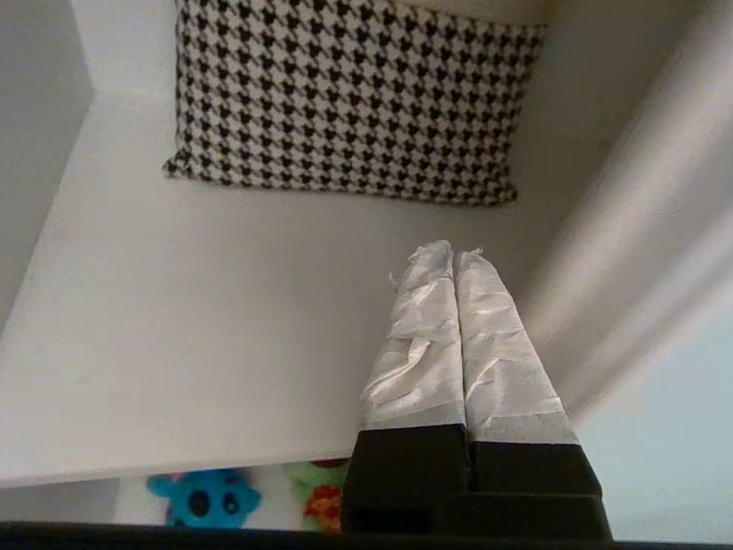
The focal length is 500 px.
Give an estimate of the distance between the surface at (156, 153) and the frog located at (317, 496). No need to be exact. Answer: About 55 centimetres.
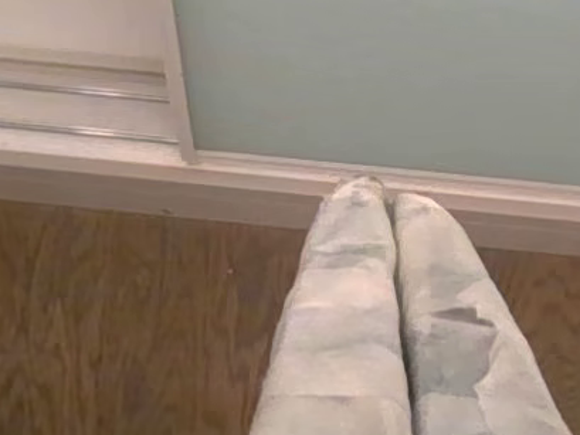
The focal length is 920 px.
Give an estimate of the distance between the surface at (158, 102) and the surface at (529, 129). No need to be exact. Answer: About 30 centimetres.
